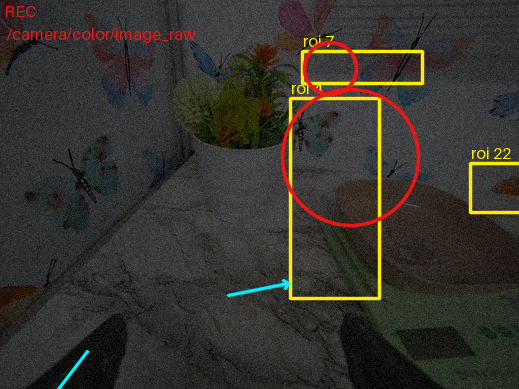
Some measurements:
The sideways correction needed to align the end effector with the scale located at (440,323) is 0.180 metres right.
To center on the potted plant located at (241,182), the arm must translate right.
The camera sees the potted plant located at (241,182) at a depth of 0.259 metres.
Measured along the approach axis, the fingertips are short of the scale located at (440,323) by 0.058 metres.
